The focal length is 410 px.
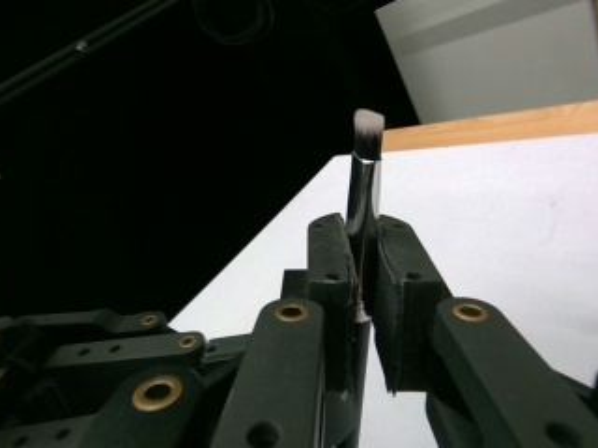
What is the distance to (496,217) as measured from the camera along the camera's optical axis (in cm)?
33.5

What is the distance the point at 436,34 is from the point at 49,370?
165.4 cm

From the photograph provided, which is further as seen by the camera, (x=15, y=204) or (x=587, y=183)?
(x=15, y=204)

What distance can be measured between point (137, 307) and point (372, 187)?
1223 mm

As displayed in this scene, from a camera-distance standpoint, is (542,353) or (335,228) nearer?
(335,228)

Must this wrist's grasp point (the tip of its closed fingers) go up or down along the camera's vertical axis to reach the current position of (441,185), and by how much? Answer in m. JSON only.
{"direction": "up", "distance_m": 0.046}

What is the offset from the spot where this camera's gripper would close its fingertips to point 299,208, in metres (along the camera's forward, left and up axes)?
(0.445, 0.012, 0.028)

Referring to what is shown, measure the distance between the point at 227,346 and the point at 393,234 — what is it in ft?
0.184

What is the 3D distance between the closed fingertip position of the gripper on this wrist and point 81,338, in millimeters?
95

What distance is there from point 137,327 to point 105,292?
3.685 ft

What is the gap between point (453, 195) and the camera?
0.392 metres

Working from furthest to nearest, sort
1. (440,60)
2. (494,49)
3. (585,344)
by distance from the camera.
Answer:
(440,60), (494,49), (585,344)

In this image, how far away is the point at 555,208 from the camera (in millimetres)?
305

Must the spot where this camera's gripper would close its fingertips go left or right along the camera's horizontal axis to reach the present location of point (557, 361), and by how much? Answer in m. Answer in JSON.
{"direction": "right", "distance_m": 0.130}

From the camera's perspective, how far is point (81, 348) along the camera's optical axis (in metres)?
0.129

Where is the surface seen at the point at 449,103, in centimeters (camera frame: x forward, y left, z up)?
(163.2, -61.9, 49.5)

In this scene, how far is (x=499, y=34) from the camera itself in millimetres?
1322

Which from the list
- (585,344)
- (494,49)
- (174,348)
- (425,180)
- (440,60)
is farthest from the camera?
(440,60)

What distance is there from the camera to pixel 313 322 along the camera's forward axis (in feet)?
0.220

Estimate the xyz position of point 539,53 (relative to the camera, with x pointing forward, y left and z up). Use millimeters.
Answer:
(1283, -790, 562)

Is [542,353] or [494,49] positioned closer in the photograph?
[542,353]

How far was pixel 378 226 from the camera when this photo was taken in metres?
0.096

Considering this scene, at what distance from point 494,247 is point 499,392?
289 millimetres

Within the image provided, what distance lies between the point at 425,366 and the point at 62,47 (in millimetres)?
1242

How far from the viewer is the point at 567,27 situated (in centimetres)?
118.4

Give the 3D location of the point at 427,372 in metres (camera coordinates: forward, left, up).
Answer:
(0.078, -0.025, -0.029)

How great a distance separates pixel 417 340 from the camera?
0.259 feet
